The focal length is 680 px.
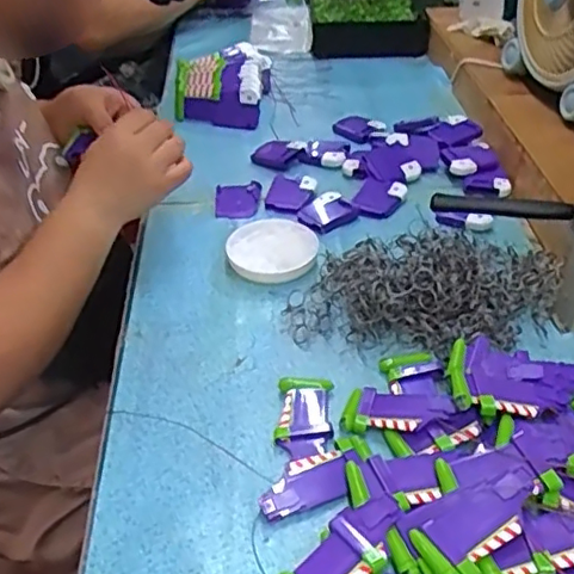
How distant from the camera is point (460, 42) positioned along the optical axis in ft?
3.44

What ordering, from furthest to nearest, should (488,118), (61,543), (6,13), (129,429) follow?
(488,118), (61,543), (6,13), (129,429)

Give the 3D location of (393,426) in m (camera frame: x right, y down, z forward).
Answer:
(0.080, 0.105, 0.503)

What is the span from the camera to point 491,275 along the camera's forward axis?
596 mm

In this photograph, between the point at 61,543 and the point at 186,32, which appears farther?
the point at 186,32

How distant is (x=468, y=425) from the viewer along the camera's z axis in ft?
1.62

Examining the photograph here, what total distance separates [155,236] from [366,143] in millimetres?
297

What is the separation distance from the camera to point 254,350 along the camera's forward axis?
0.60 metres

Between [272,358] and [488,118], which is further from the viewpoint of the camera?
[488,118]

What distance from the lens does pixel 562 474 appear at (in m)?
0.45

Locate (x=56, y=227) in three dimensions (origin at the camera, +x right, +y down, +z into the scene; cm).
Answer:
(-20.6, -5.3, 61.5)

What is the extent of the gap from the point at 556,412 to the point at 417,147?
0.43m

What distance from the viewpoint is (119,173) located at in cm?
60.5

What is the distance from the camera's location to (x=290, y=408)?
0.53 meters

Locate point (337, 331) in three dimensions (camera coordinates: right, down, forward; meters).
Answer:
(0.045, 0.040, 0.606)

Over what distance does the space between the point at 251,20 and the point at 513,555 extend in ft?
3.75

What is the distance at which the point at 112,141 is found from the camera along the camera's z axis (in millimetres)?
616

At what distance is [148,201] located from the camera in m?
0.65

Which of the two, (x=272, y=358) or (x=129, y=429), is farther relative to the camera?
(x=272, y=358)

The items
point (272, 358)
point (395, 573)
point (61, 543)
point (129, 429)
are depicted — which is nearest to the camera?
point (395, 573)

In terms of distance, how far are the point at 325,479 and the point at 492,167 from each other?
0.48 metres

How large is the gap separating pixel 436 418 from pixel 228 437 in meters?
0.16

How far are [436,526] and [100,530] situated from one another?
0.23m
